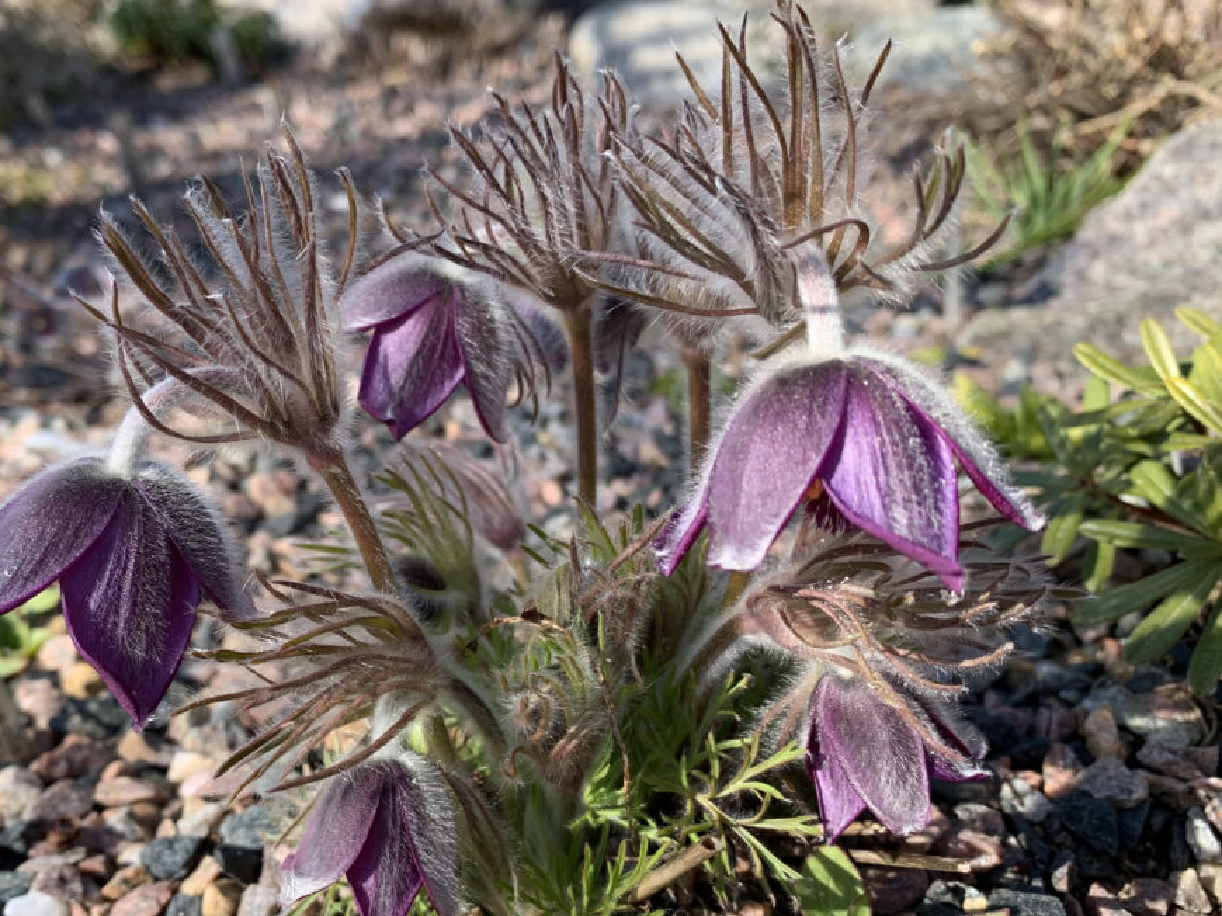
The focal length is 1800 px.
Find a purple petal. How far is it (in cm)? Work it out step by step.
Position in the image: (131, 606)
Opposite edges: (128, 485), (138, 725)
Size in pixels = √((138 − 128)² + (725 − 485)²) = 240 px
Physical size ≈ 2.9 cm
Distance from the camera = focal length × physical size ÷ size in pixels = 1800 × 2.9 ÷ 240 = 21.8 cm
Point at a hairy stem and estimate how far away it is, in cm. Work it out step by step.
Position in the image: (583, 403)
Opposite edges: (580, 308), (590, 506)
Size in pixels = √((590 − 580)² + (506 − 308)²) = 198 px
Physical size ≈ 3.0 cm
Distance from the camera = focal length × physical size ÷ size in pixels = 1800 × 3.0 ÷ 198 = 27.3 cm
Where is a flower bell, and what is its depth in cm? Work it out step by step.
Position in the image: (843, 464)
Opposite edges: (701, 474), (995, 454)
Size in pixels = √((995 − 701)² + (474 − 454)²) = 295 px
Physical size ≈ 3.4 cm
Distance from the camera = focal length × physical size ÷ size in pixels = 1800 × 3.4 ÷ 295 = 20.7 cm
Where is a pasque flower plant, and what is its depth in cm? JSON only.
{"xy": [597, 607], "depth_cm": 25.0}
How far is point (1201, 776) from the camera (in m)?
0.294
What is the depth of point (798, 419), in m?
0.206
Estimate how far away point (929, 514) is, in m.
0.202
